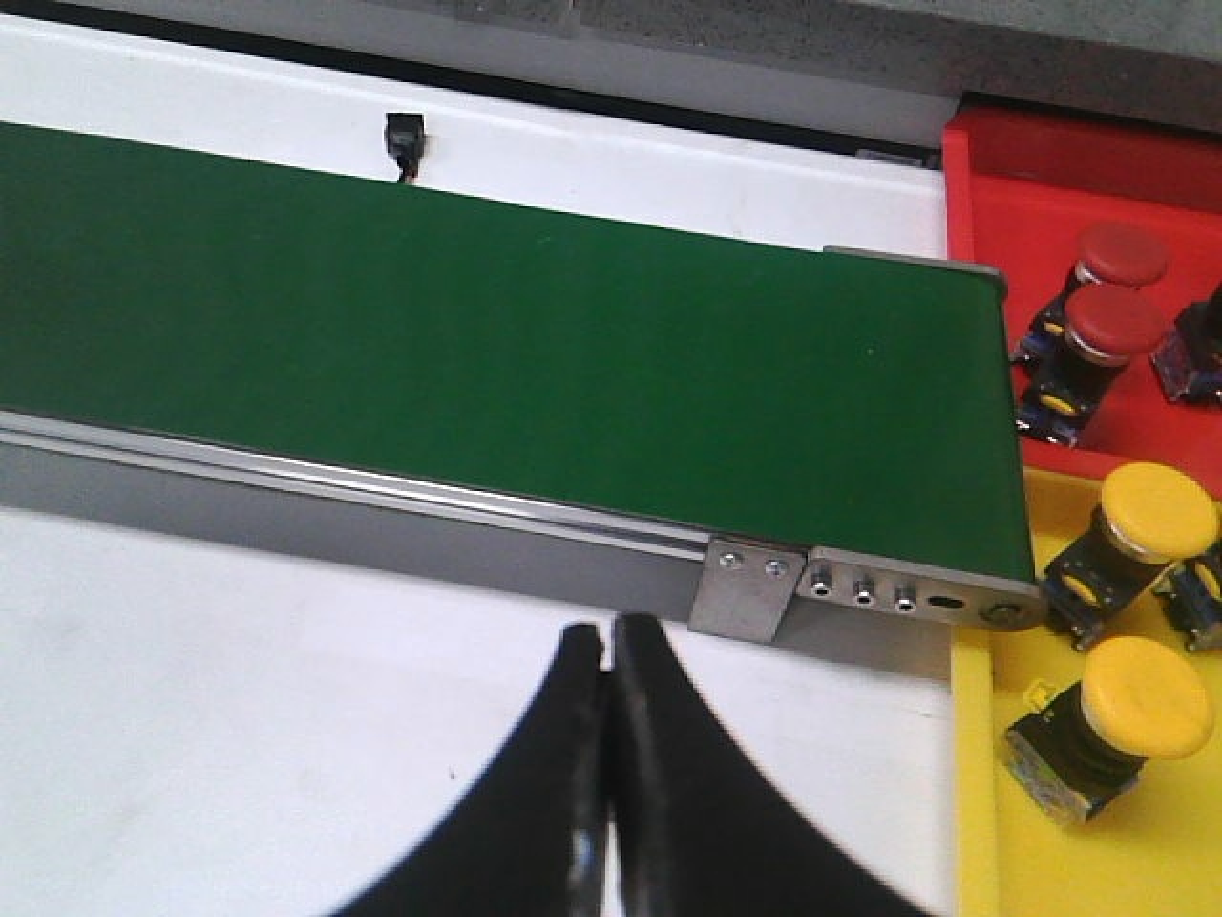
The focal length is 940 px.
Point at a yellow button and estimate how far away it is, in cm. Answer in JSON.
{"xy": [1148, 705], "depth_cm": 27.8}
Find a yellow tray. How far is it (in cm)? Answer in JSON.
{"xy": [1148, 854], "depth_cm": 32.7}
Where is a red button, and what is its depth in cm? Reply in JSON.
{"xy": [1117, 253], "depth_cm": 40.2}
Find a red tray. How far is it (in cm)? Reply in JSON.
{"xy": [1033, 180], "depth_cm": 54.5}
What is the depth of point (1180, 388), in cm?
44.5
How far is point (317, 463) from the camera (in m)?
0.325
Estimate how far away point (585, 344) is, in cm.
36.4
